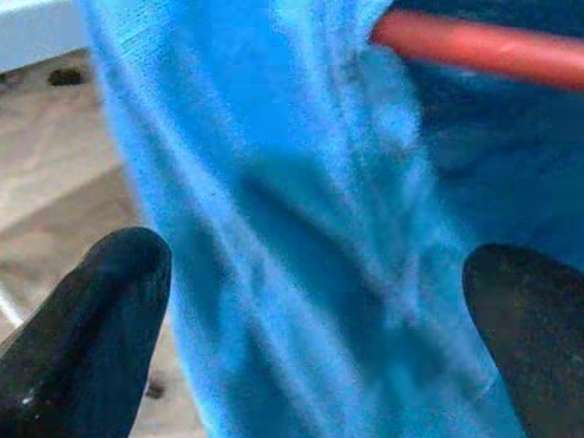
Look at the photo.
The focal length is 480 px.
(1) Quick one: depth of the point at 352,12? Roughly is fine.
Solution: It's roughly 4 inches from the lens.
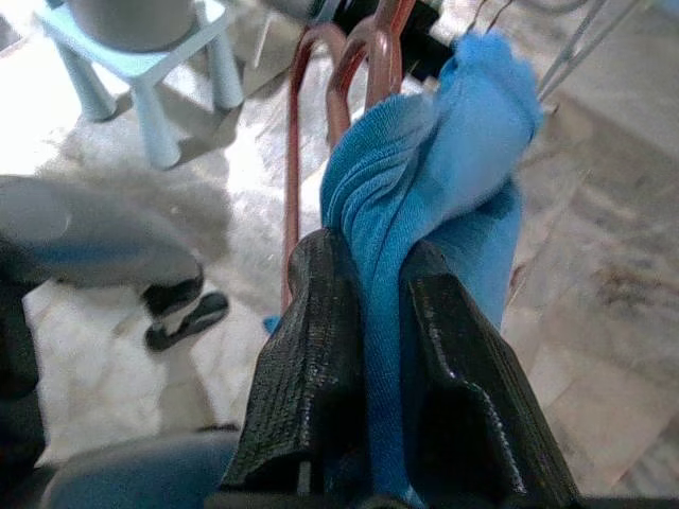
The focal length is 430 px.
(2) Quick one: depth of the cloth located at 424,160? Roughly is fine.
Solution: It's roughly 4 inches from the lens.
